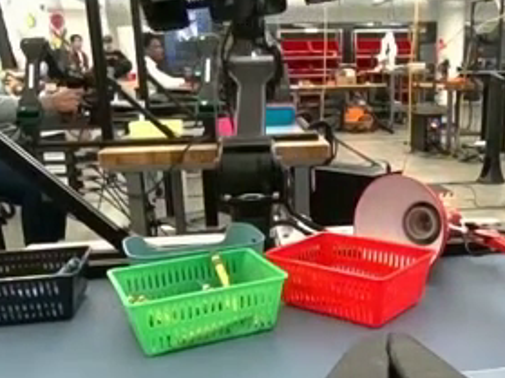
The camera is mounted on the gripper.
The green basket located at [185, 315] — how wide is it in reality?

140 mm

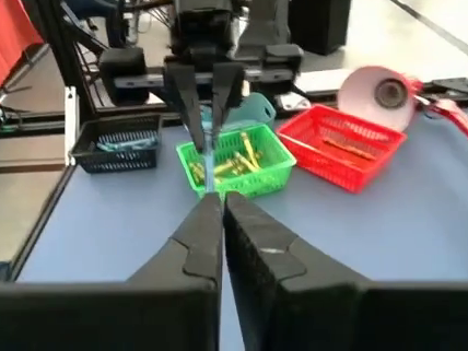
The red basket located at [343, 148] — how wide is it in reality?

155 mm

